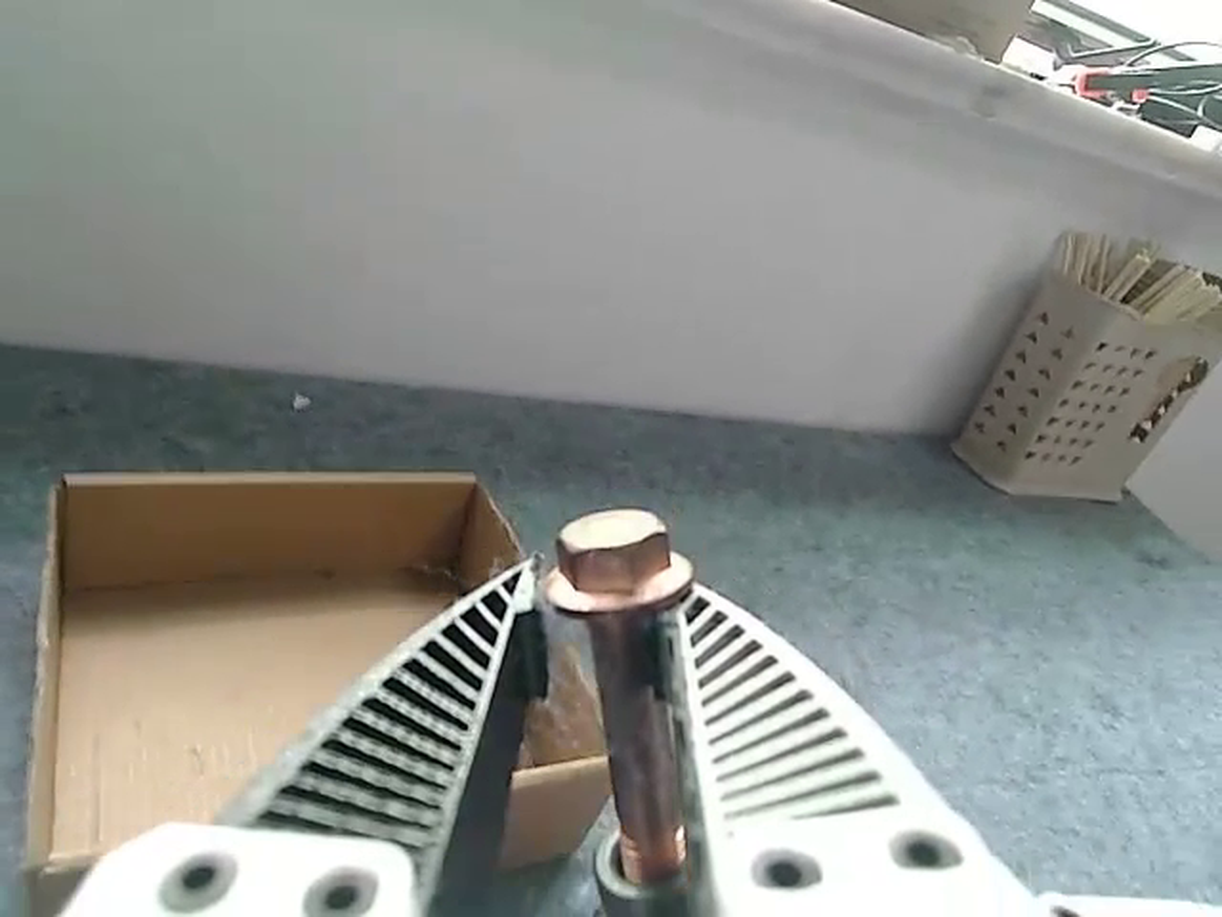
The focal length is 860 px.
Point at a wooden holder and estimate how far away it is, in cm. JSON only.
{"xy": [1098, 365], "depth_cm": 61.3}
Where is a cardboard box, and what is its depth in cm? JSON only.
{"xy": [231, 652], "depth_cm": 30.8}
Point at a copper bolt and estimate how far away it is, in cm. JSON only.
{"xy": [621, 690], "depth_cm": 12.1}
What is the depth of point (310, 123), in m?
0.417
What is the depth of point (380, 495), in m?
0.350
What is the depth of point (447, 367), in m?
0.524
